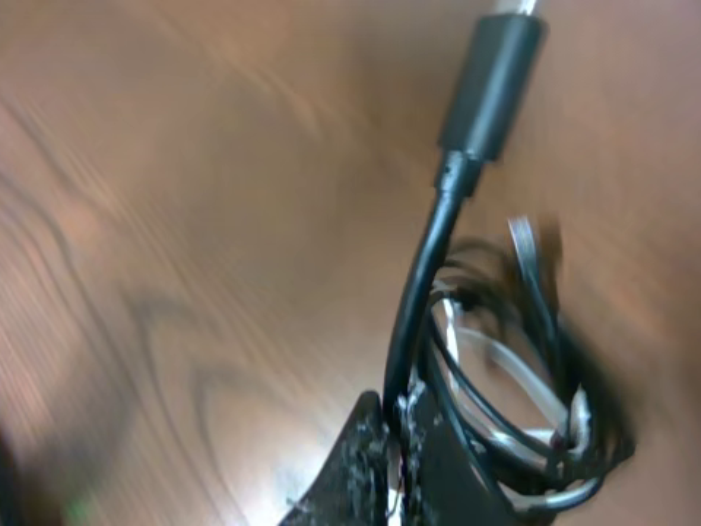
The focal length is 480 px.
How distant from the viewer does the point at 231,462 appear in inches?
13.46

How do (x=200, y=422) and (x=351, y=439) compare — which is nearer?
(x=351, y=439)

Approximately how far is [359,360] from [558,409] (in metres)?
0.135

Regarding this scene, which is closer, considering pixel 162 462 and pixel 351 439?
pixel 351 439

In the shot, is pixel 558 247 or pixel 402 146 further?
pixel 402 146

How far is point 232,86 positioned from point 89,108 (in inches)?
7.76

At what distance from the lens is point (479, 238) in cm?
34.3

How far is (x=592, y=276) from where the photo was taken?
30.5cm

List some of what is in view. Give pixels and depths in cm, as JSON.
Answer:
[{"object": "coil", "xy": [526, 402], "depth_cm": 29.0}]

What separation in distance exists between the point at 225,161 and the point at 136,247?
0.116 meters

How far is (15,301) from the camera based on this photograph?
0.485 meters

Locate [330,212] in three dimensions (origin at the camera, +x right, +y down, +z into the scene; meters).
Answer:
(-0.016, -0.042, 0.399)

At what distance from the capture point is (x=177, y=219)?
1.496 feet

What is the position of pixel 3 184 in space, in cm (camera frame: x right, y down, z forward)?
(-40.0, -9.1, 57.2)

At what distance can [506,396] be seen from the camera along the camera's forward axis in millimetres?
296

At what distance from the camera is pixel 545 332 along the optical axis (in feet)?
0.969

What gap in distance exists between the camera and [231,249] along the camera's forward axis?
420 mm

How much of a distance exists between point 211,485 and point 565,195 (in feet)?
1.075
